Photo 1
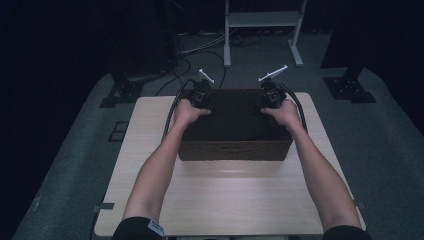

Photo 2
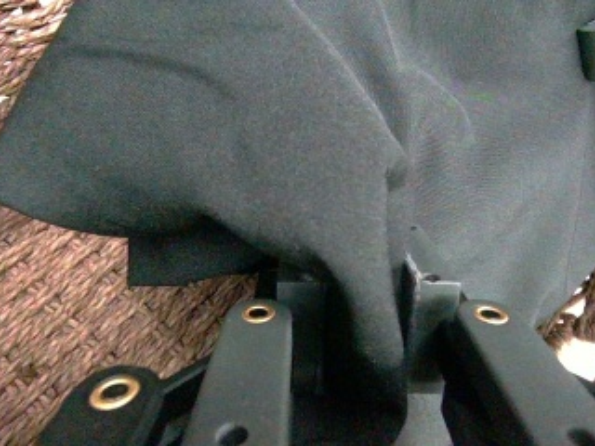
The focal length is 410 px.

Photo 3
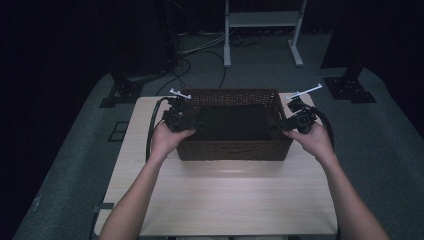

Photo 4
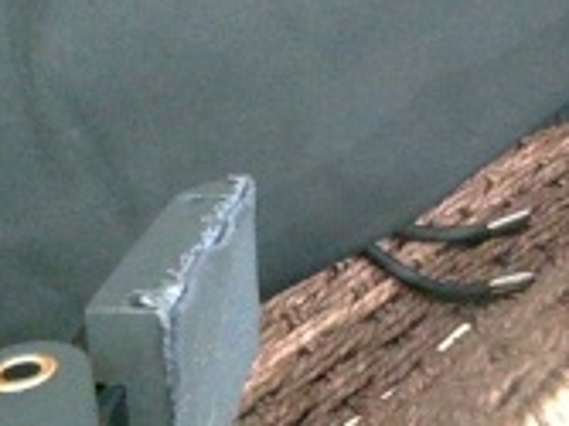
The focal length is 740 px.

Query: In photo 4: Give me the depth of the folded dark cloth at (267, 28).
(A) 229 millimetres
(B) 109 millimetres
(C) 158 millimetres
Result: (A) 229 millimetres
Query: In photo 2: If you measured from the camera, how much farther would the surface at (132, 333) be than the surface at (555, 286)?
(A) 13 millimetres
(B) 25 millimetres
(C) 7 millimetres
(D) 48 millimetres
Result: (D) 48 millimetres
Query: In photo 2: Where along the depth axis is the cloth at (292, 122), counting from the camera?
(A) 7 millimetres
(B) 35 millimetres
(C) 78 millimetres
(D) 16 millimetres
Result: (C) 78 millimetres
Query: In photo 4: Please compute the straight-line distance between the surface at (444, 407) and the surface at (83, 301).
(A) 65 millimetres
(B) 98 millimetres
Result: (B) 98 millimetres
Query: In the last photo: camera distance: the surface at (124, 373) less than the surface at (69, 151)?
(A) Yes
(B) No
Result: (A) Yes
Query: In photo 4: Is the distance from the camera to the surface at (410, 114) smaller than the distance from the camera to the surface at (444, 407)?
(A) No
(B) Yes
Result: (A) No
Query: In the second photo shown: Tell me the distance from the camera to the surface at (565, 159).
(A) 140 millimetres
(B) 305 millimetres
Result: (A) 140 millimetres
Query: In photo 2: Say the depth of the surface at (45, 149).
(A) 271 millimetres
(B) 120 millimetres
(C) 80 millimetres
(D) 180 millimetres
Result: (C) 80 millimetres
